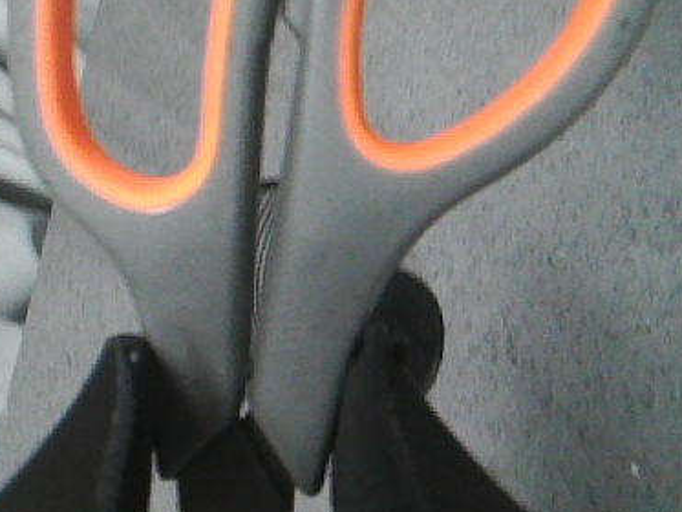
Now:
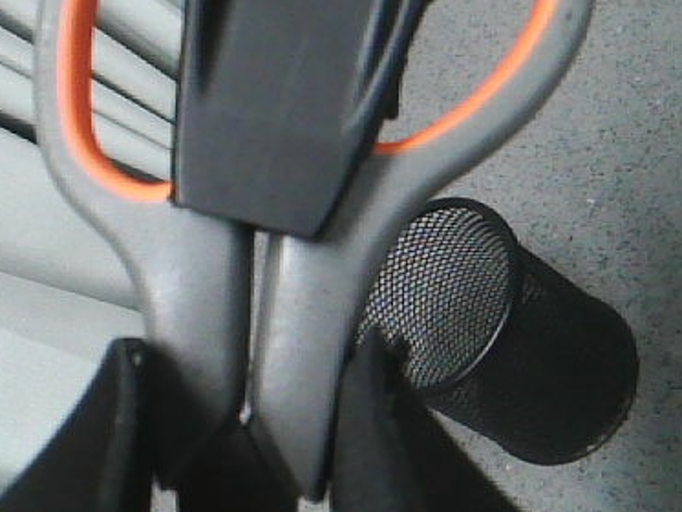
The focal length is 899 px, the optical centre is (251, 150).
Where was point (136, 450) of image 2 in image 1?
on the gripper
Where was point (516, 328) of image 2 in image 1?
hidden
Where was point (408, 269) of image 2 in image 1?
hidden
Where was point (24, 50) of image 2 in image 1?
out of view
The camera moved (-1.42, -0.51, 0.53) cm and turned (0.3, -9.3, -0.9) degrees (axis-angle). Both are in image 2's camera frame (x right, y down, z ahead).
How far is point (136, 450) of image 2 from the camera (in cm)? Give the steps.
Same point in image 1: it moves with the camera, so can't triangulate
Depth by eye ≈ 8.6 cm
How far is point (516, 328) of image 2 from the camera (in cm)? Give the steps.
Same point in image 1: hidden, so can't triangulate
Depth by eye ≈ 34.5 cm
